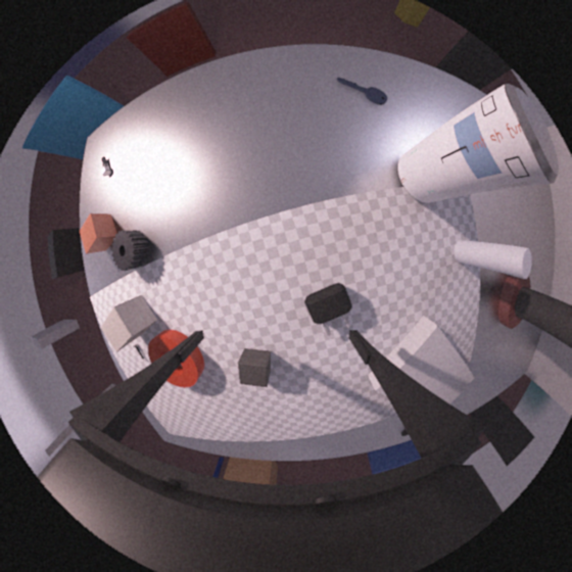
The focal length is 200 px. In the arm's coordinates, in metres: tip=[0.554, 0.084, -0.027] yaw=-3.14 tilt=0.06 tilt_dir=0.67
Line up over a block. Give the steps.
Block: pixel (254, 367)
Spot straight below the gripper: (280, 311)
Error right in the picture ~ -0.021 m
Error up in the picture ~ -0.043 m
Picture right, in the arm's axes = (cos(yaw), sin(yaw)) = (cos(-3.14), sin(-3.14)) = (-1.000, -0.002)
Picture up, in the arm's axes = (-sin(yaw), cos(yaw)) = (0.002, -1.000)
Move = error right * picture right + error up * picture up = -0.021 * (-1.000, -0.002) + (-0.043) * (0.002, -1.000) = (0.021, 0.043) m
Goal = tip + move = (0.554, 0.084) + (0.021, 0.043) = (0.575, 0.127) m
Length of the move = sqrt(0.021**2 + 0.043**2) = 0.048 m
Lined up already (within 0.02 m)? 0.048 >= 0.02, so no
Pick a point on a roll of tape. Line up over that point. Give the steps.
Roll of tape: pixel (189, 366)
Spot straight below the gripper: (280, 311)
Error right in the picture ~ -0.095 m
Error up in the picture ~ -0.057 m
Picture right, in the arm's axes = (cos(yaw), sin(yaw)) = (cos(-3.14), sin(-3.14)) = (-1.000, -0.002)
Picture up, in the arm's axes = (-sin(yaw), cos(yaw)) = (0.002, -1.000)
Move = error right * picture right + error up * picture up = -0.095 * (-1.000, -0.002) + (-0.057) * (0.002, -1.000) = (0.095, 0.057) m
Goal = tip + move = (0.554, 0.084) + (0.095, 0.057) = (0.649, 0.141) m
Length of the move = sqrt(0.095**2 + 0.057**2) = 0.111 m
Lined up already (within 0.02 m)? 0.111 >= 0.02, so no
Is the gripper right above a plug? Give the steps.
Plug: pixel (329, 305)
Spot straight below the gripper: (280, 311)
Error right in the picture ~ 0.040 m
Error up in the picture ~ 0.014 m
Picture right, in the arm's axes = (cos(yaw), sin(yaw)) = (cos(-3.14), sin(-3.14)) = (-1.000, -0.002)
Picture up, in the arm's axes = (-sin(yaw), cos(yaw)) = (0.002, -1.000)
Move = error right * picture right + error up * picture up = 0.040 * (-1.000, -0.002) + 0.014 * (0.002, -1.000) = (-0.040, -0.014) m
Goal = tip + move = (0.554, 0.084) + (-0.040, -0.014) = (0.514, 0.070) m
Length of the move = sqrt((-0.040)**2 + (-0.014)**2) = 0.042 m
Lined up (within 0.02 m)? 0.042 >= 0.02, so no
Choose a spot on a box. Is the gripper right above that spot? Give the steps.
Box: pixel (430, 362)
Spot straight below the gripper: (280, 311)
Error right in the picture ~ 0.154 m
Error up in the picture ~ -0.049 m
Picture right, in the arm's axes = (cos(yaw), sin(yaw)) = (cos(-3.14), sin(-3.14)) = (-1.000, -0.002)
Picture up, in the arm's axes = (-sin(yaw), cos(yaw)) = (0.002, -1.000)
Move = error right * picture right + error up * picture up = 0.154 * (-1.000, -0.002) + (-0.049) * (0.002, -1.000) = (-0.154, 0.049) m
Goal = tip + move = (0.554, 0.084) + (-0.154, 0.049) = (0.400, 0.133) m
Length of the move = sqrt((-0.154)**2 + 0.049**2) = 0.162 m
Lined up (within 0.02 m)? 0.162 >= 0.02, so no
